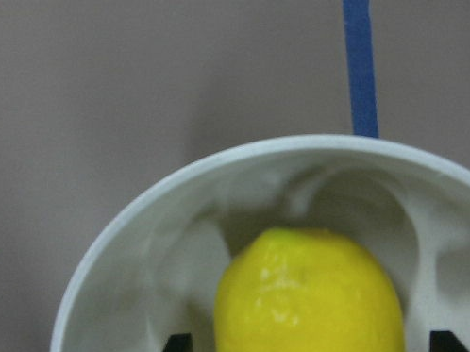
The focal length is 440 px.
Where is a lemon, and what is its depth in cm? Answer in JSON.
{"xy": [309, 315], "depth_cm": 13.8}
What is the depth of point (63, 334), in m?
0.127
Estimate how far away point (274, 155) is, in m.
0.172
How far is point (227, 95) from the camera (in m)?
0.175
